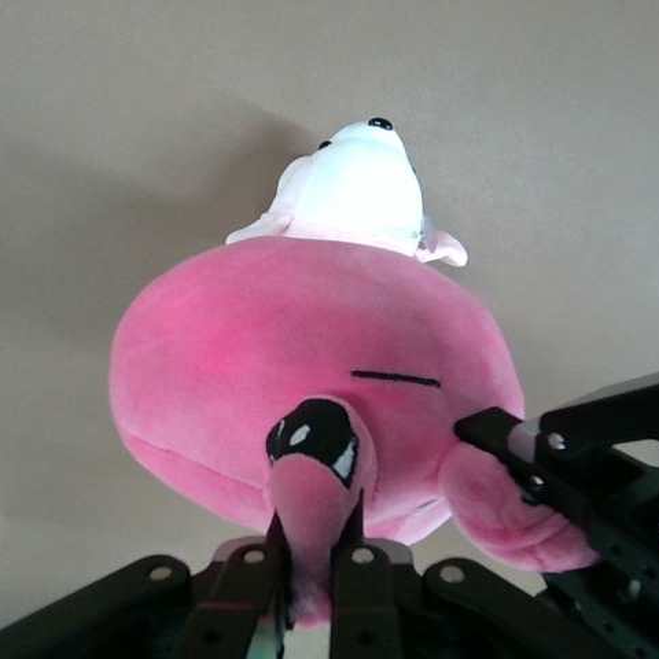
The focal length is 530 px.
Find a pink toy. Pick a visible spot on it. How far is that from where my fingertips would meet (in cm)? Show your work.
Where the fingertips would meet: pixel (320, 536), depth ≈ 16.4 cm
Pink toy: pixel (293, 376), depth ≈ 18.6 cm
Forward = object depth − fingertip depth = 18.6 − 16.4 = 2.2 cm
Right of the fingertips ≈ -1.1 cm
Down from the fingertips ≈ -4.8 cm
Total distance = √(forward² + right² + down²) = √(2.2² + (-1.1)² + (-4.8)²) = 5.4 cm
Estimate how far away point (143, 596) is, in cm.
10.4
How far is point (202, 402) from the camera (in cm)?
19.1
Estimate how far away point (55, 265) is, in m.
0.436
